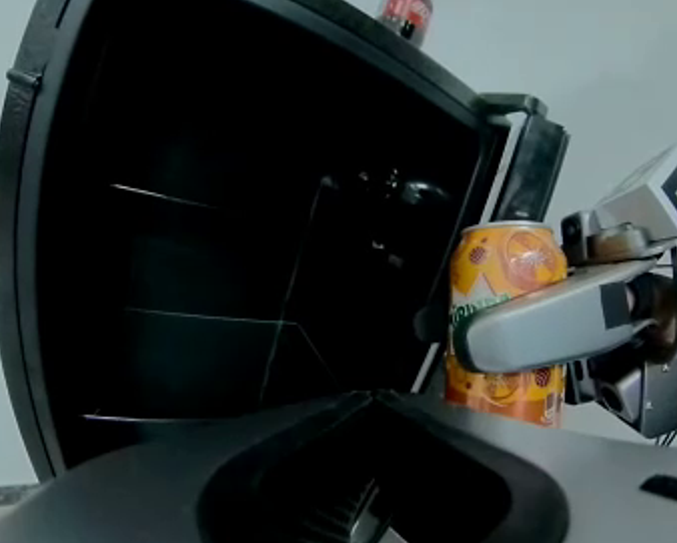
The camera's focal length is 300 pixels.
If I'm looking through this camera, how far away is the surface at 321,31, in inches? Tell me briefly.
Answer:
6.4 inches.
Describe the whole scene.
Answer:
A large black, glossy-looking surface or opening with a dark rim fills much of the view, with pale grey-white background around it. On the right, a grey and black robotic gripper is at an orange can decorated with fruit. Part of a bottle with a red label shows at the top, and the dark parts of the camera's own gripper fill the bottom.
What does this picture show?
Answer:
A robotic gripper holds an orange drink can beside a large dark panel with a glossy black surface, seen from a wrist camera.
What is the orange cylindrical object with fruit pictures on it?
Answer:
It is a drink can.
